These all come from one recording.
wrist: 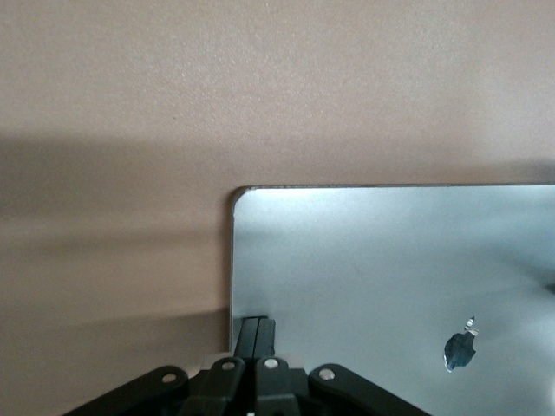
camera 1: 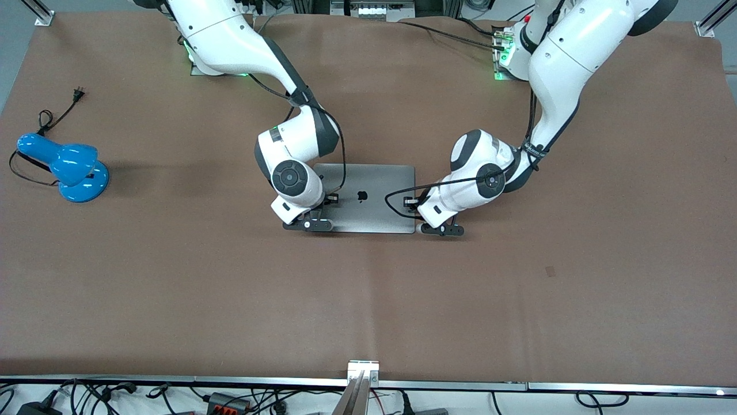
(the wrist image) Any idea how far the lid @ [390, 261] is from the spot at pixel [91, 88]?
Around 6.3 inches.
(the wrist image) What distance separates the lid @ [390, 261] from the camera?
It's about 7.2 inches away.
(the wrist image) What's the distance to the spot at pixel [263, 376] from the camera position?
Roughly 4.3 inches from the viewpoint.
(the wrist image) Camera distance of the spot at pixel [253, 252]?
Around 6.0 inches.
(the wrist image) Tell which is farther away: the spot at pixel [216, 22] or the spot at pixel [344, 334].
Farther: the spot at pixel [344, 334]
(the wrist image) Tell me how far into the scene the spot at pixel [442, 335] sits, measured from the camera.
I'd say 8.5 inches.
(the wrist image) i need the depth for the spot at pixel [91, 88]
4.7 inches, roughly.
